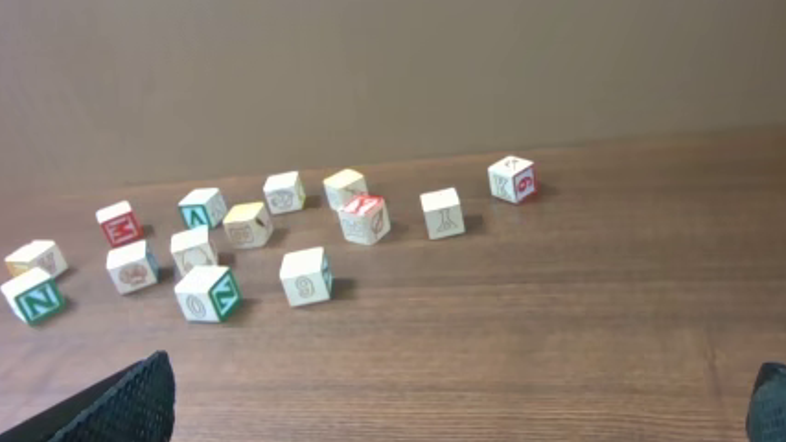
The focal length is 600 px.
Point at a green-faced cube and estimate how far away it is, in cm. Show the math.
Pixel: (32, 293)
Edges: (21, 275), (45, 317)
Apparent size = sqrt((45 - 21)^2 + (317 - 275)^2) = 48 px
True size: about 3.8 cm
Distance = focal length * true size / apparent size = 600 * 3.8 / 48 = 47.5 cm
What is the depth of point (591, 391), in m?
0.323
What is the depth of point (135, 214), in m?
0.636
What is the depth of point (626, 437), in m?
0.294
